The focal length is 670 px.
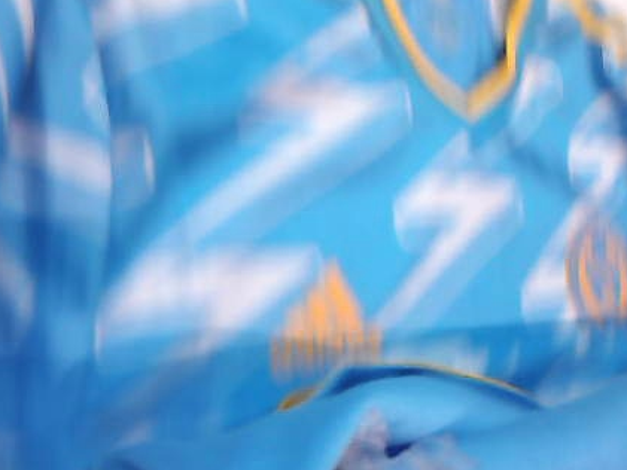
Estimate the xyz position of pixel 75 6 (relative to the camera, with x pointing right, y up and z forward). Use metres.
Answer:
(-0.079, 0.076, 0.227)

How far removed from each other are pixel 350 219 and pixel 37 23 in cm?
13.7

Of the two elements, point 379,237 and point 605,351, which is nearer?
point 379,237

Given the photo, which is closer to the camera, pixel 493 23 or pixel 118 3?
pixel 118 3

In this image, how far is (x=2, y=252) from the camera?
0.20m

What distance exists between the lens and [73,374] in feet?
0.67

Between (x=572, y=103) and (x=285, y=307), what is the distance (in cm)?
24.0

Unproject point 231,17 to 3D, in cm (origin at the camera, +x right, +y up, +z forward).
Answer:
(-3.2, 8.5, 26.3)

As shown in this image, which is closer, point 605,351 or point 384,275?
point 384,275

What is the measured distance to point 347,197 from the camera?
286mm

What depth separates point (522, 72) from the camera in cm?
36.4

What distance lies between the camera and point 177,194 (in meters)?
0.24

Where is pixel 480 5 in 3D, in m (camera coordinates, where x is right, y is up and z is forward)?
(0.089, 0.123, 0.350)

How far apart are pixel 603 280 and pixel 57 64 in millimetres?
313

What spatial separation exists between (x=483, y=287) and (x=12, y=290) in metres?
0.21

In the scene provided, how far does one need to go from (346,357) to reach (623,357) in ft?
0.66

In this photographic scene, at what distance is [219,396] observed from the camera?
9.07 inches

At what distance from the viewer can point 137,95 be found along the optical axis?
23.6 centimetres

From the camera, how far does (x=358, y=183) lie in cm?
29.0

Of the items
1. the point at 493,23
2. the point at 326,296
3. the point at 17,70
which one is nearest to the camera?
the point at 17,70

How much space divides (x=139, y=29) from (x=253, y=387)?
0.13 metres

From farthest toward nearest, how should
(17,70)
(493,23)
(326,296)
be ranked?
1. (493,23)
2. (326,296)
3. (17,70)

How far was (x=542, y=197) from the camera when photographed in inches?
14.44
